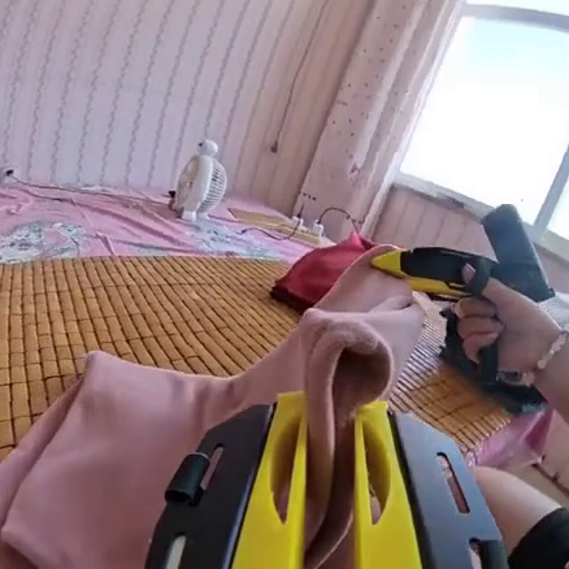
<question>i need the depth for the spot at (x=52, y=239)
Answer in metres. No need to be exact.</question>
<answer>I'd estimate 0.97 m.</answer>
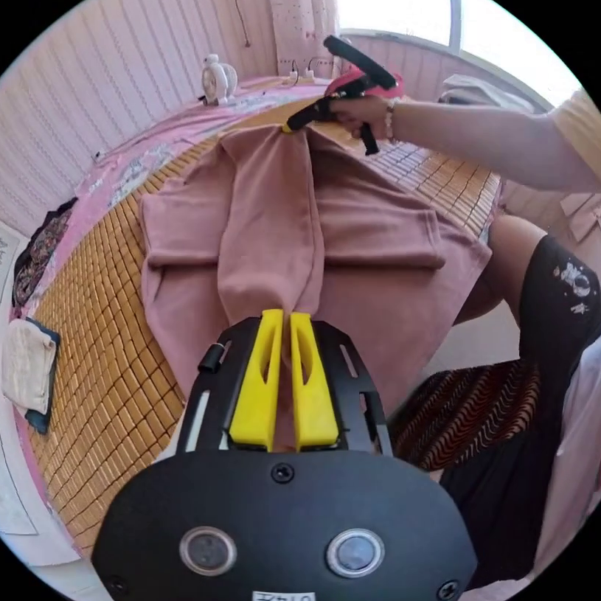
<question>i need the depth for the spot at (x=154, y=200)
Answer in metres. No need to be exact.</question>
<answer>I'd estimate 0.36 m.</answer>
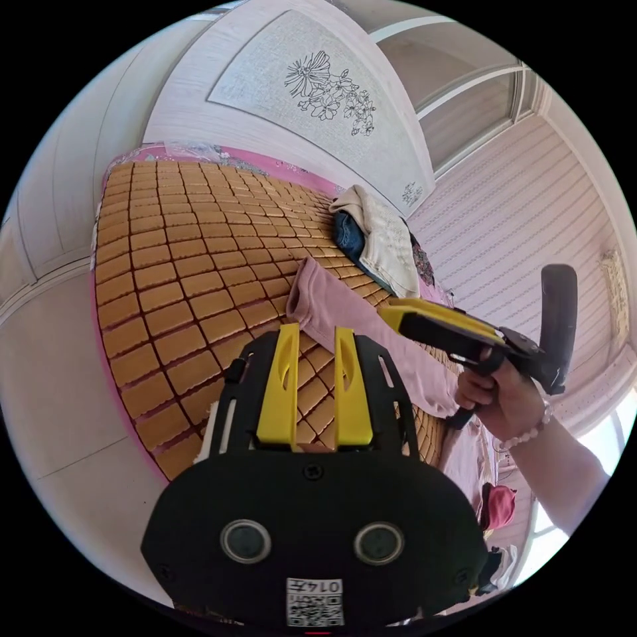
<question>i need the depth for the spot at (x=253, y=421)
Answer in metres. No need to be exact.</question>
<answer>I'd estimate 0.06 m.</answer>
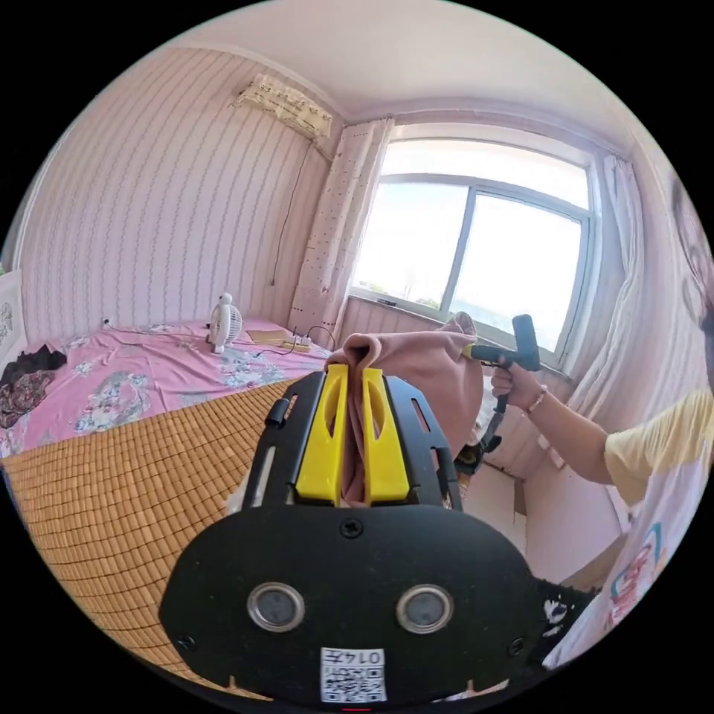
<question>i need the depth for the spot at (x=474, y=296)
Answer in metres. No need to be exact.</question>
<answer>I'd estimate 1.49 m.</answer>
